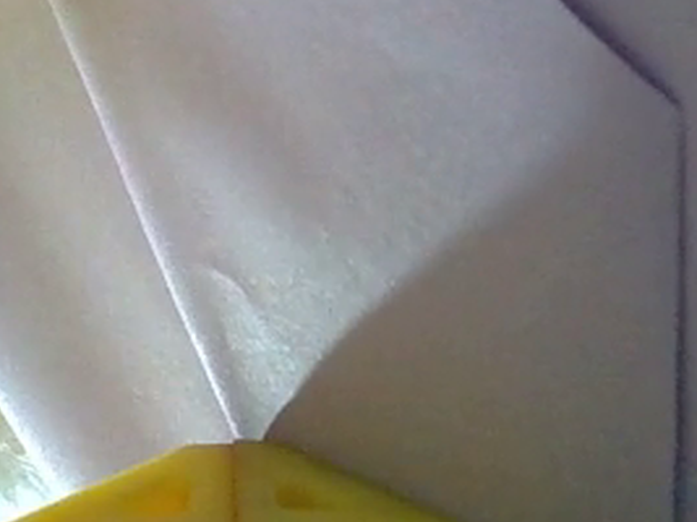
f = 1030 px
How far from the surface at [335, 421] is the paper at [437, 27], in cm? That's roughly 3.6 centimeters.
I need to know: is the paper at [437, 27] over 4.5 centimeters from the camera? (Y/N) Y
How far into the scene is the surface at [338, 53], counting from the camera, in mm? The depth is 70 millimeters.
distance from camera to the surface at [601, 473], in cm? The camera is 7.1 centimeters from the surface at [601, 473].
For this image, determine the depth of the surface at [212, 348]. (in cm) 9.3 centimeters, roughly.
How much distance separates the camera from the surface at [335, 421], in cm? I'd say 8.7 centimeters.
